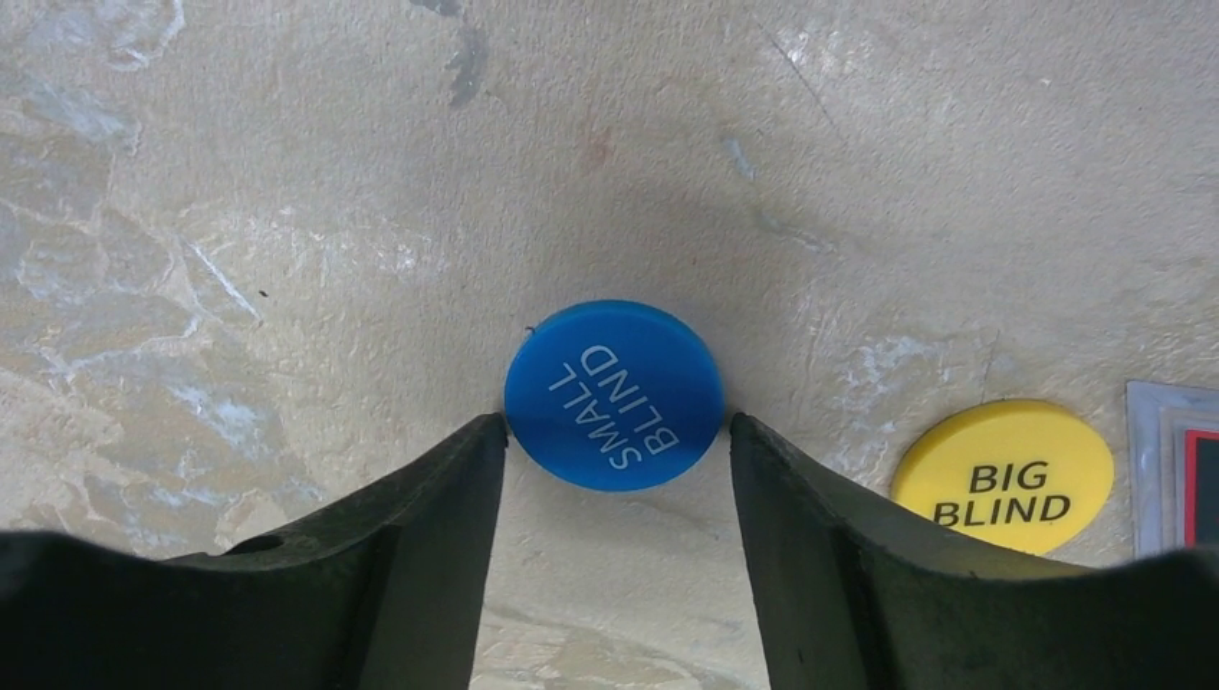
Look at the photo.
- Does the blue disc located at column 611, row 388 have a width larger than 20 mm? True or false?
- True
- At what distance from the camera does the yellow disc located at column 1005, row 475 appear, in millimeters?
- 148 mm
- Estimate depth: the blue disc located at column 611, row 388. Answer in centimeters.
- 14.1 cm
